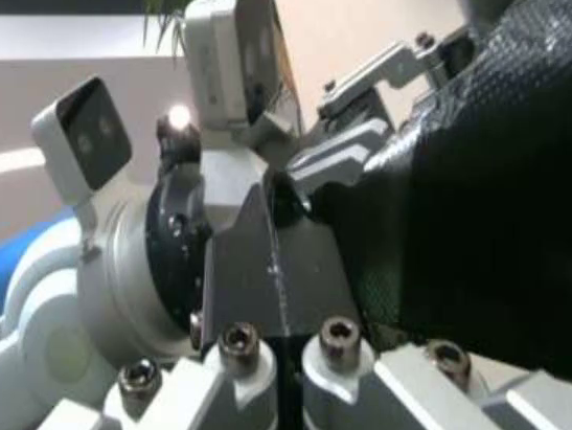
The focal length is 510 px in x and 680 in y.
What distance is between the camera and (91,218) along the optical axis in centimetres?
25.9

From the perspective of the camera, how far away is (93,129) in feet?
0.85

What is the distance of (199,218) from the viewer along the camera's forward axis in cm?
22.3

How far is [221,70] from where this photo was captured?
21.1cm

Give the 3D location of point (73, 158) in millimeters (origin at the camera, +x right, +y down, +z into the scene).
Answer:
(-109, -22, 248)

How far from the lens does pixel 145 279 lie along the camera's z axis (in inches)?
9.76

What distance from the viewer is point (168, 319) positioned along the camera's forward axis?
25.2 centimetres

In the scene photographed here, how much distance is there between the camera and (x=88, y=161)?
25.5 cm

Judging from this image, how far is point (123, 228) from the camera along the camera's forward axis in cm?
25.5

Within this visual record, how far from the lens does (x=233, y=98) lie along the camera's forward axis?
8.43 inches
